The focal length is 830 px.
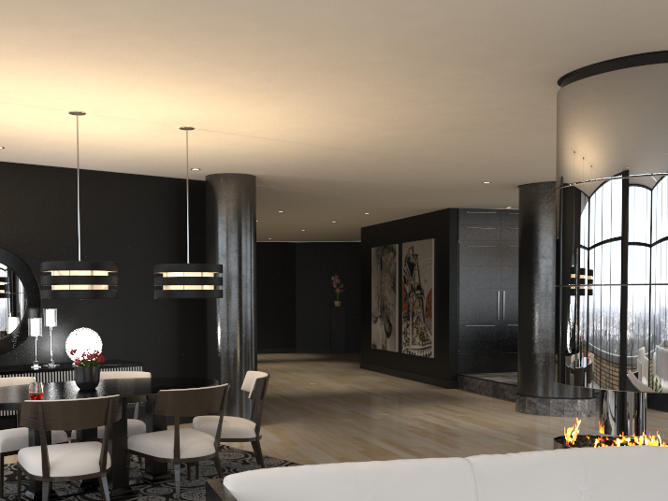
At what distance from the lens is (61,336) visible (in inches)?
321

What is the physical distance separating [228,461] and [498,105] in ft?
11.7

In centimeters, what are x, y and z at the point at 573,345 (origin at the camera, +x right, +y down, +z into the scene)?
(140, 56, 492)

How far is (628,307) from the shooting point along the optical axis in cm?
465

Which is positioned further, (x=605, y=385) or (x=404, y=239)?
(x=404, y=239)

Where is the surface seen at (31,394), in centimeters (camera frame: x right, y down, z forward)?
(-195, 93, 517)

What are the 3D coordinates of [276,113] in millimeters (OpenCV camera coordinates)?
(-416, -973, 6017)

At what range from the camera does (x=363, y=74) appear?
5.01m

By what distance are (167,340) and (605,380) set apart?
5420 millimetres

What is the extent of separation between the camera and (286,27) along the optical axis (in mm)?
4129

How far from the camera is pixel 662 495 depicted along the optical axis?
3.38 m

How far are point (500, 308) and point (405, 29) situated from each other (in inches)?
359

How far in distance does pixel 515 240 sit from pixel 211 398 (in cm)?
828

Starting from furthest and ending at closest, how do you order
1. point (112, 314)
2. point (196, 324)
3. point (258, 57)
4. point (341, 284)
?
1. point (341, 284)
2. point (196, 324)
3. point (112, 314)
4. point (258, 57)

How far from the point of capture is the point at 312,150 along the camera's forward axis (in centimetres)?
753

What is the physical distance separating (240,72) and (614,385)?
278cm

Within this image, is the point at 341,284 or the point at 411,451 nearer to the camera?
the point at 411,451

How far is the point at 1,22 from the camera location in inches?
156

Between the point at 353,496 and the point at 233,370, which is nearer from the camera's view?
the point at 353,496

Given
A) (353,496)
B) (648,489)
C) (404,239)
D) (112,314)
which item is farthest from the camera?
(404,239)

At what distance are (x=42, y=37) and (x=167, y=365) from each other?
530 centimetres

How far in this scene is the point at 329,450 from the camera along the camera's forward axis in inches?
296

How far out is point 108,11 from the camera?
384 cm
